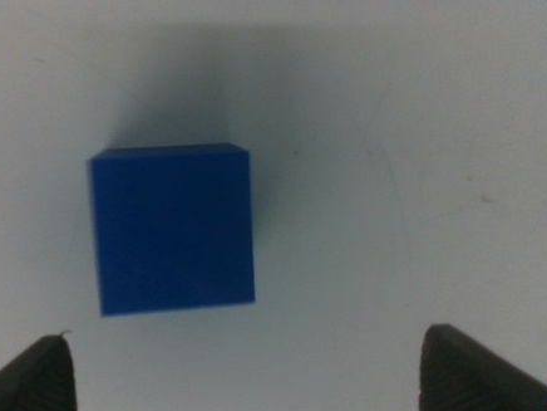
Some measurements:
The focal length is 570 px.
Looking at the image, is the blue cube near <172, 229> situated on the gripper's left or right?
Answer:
Left.
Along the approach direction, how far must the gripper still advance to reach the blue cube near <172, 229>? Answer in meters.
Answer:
0.064 meters.
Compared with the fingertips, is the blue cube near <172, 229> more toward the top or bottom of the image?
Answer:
Top.
